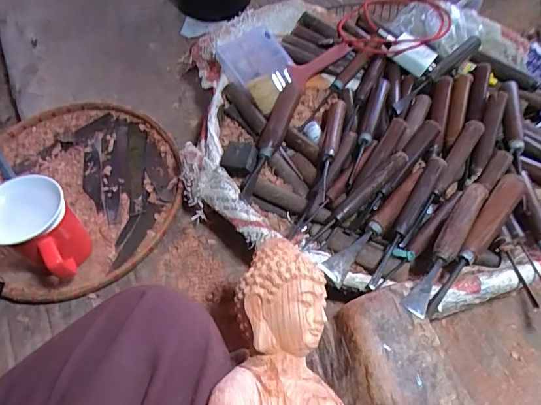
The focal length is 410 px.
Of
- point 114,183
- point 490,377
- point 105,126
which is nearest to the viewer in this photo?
point 490,377

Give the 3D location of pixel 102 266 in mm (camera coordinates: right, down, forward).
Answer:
(-210, 80, 513)

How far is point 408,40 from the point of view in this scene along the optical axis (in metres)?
0.60

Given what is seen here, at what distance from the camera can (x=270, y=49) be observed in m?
0.61

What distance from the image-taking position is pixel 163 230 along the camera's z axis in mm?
530

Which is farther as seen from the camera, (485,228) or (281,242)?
(485,228)

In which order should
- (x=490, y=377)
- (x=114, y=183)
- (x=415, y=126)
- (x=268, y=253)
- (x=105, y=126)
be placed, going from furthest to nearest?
1. (x=105, y=126)
2. (x=114, y=183)
3. (x=415, y=126)
4. (x=490, y=377)
5. (x=268, y=253)

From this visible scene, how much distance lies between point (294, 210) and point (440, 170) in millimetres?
174

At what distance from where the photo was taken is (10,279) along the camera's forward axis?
507mm

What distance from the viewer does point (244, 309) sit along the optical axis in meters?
0.32

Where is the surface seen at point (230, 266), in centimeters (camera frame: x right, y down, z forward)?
(-4.9, 7.9, 50.6)

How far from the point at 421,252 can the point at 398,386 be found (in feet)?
0.51

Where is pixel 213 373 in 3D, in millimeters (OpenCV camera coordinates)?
(-38, 117, 279)

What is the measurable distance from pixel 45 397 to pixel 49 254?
206mm

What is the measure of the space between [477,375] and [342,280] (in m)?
0.18

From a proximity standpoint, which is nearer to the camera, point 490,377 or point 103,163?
point 490,377

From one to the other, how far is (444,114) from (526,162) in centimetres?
11.3

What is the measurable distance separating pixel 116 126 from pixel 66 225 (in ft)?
0.69

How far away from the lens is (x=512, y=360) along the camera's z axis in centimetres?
43.8

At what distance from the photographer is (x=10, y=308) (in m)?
0.49

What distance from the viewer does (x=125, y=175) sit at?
0.59m

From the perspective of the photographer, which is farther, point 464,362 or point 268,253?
point 464,362

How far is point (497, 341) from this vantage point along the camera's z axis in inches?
17.69
